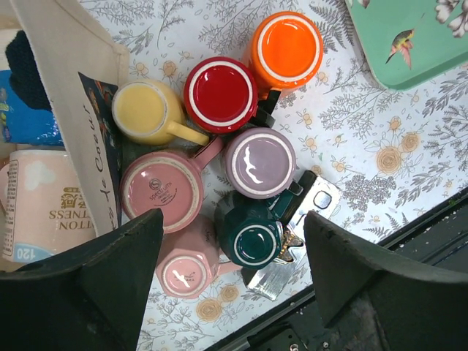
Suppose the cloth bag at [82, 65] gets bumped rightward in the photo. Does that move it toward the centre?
yes
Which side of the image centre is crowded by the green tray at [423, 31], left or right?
right
